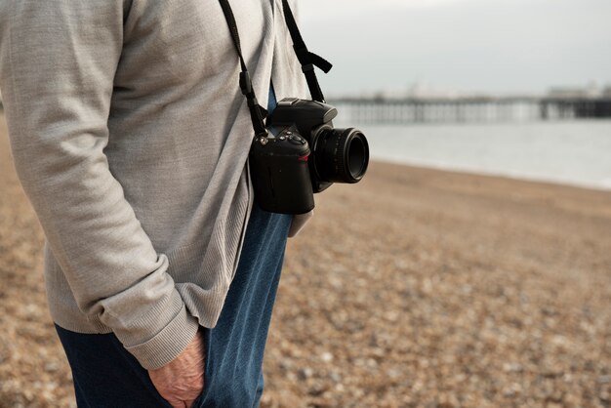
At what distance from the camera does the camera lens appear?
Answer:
approximately 1100mm
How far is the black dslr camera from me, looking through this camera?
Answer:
approximately 1067mm
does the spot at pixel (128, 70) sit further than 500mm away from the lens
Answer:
yes
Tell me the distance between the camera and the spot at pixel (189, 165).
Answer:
approximately 1056mm
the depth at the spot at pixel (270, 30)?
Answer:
approximately 1105mm
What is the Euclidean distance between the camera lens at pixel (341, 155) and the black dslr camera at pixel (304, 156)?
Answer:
approximately 51mm
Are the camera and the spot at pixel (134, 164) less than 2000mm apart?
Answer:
yes
